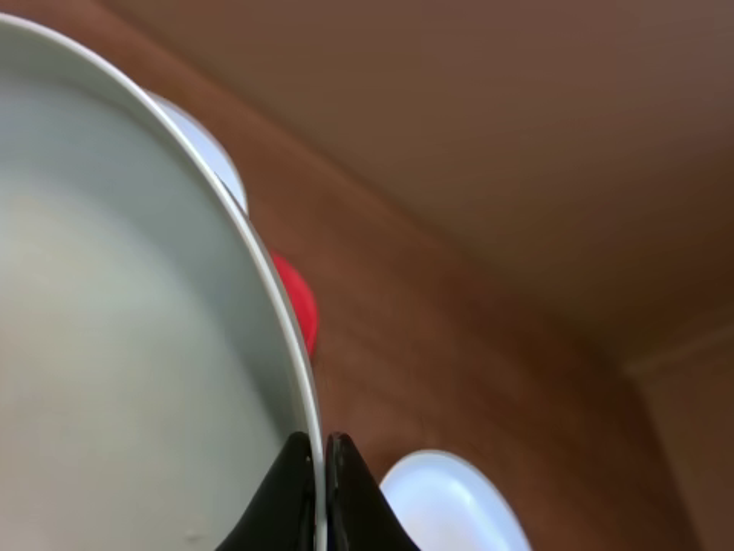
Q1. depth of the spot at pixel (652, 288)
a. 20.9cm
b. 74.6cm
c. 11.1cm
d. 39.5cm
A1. b.

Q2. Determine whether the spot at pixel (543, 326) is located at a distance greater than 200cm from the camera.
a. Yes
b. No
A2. b.

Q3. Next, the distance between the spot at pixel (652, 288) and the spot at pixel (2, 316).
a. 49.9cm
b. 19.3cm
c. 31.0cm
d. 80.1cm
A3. d.

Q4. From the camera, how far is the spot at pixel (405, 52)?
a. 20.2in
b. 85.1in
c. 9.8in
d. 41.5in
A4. a.

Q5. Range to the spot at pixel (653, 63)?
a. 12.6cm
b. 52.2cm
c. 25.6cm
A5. b.

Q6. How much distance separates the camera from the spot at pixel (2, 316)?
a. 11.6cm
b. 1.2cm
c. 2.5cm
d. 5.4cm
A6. a.

